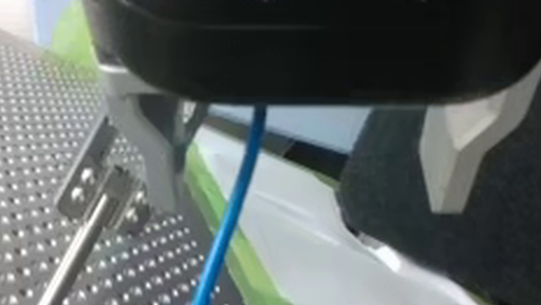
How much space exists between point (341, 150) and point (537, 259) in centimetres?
32.4

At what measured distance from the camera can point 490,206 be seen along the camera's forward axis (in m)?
0.87

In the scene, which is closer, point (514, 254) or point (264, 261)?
point (264, 261)

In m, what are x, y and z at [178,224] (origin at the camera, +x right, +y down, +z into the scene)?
(-0.073, 0.057, 0.556)

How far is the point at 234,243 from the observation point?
0.58 metres

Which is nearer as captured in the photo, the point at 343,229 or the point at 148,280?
the point at 148,280

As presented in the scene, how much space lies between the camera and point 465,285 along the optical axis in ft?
2.92

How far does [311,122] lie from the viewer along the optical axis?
3.620 ft

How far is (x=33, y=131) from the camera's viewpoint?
0.57 metres

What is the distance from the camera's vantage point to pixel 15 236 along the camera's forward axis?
41.0 cm

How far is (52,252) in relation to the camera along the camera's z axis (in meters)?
0.41

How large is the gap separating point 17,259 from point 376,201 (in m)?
0.60

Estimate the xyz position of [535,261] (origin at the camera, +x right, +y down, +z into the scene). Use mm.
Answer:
(318, 132, 860)

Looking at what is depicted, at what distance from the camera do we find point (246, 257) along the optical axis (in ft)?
1.86

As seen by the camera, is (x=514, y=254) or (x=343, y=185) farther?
(x=343, y=185)

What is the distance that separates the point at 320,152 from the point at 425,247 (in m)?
0.24

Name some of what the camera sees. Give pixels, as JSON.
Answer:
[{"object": "blue cable", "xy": [220, 247]}]
